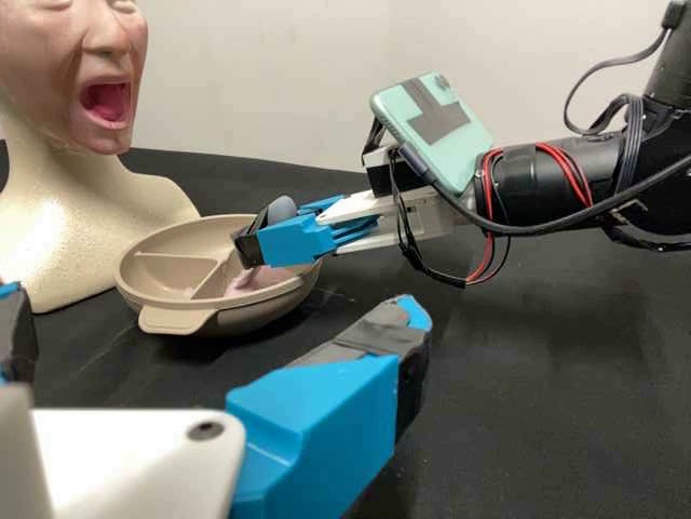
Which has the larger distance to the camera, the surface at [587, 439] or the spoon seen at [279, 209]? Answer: the spoon seen at [279, 209]
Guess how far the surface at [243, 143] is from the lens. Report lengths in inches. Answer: Its depth is about 34.2 inches.
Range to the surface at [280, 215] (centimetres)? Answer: It's about 36.3 centimetres away.
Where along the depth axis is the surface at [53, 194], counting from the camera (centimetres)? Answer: It's about 46.0 centimetres away.
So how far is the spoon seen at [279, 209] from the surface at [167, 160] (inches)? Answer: I get 22.1 inches.
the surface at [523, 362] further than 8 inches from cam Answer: yes
